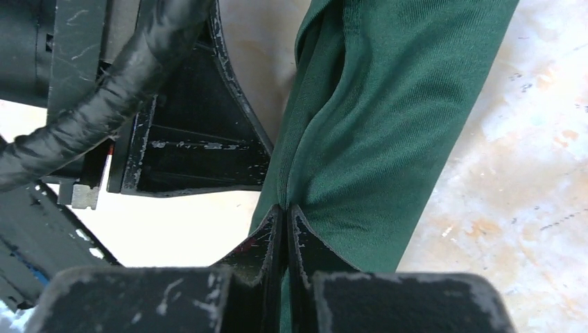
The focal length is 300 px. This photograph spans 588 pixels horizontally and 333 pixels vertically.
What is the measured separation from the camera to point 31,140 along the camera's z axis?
75 mm

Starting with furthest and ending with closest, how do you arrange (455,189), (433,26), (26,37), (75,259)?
(75,259) > (455,189) > (433,26) > (26,37)

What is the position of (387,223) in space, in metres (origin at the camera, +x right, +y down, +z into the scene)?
(0.047, 0.028, 0.151)

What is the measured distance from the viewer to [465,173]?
0.153m

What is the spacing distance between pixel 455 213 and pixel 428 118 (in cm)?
5.7

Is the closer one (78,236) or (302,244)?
(302,244)

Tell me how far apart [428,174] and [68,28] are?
0.146 m

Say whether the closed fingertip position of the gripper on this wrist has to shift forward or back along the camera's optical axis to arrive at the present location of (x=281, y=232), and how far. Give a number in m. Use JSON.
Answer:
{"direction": "back", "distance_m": 0.043}

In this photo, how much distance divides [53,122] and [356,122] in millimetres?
114

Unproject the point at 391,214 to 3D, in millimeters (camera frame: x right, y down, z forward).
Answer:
(48, 23, 149)

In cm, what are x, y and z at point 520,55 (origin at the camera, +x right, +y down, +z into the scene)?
(10.4, -5.2, 13.6)

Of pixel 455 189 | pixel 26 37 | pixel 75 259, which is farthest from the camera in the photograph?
pixel 75 259

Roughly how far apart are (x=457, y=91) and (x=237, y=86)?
3.80 inches

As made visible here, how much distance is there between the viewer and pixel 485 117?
0.476 feet

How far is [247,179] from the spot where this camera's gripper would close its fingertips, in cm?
2.5

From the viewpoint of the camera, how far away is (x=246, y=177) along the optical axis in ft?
0.493

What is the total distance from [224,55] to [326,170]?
0.229 feet

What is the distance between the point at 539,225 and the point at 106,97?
0.640ft

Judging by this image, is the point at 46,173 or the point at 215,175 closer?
the point at 46,173

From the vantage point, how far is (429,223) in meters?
0.164

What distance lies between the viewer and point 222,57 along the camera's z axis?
109mm

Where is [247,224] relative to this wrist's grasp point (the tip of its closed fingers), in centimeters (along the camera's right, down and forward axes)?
(-2.6, 1.5, 4.0)

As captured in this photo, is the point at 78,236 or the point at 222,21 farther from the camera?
the point at 78,236

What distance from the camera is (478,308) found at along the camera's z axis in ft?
0.102

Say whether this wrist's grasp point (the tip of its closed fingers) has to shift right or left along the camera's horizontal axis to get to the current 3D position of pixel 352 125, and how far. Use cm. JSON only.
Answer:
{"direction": "right", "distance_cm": 3.2}

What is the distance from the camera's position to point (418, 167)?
0.467 ft

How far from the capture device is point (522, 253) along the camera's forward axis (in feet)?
0.515
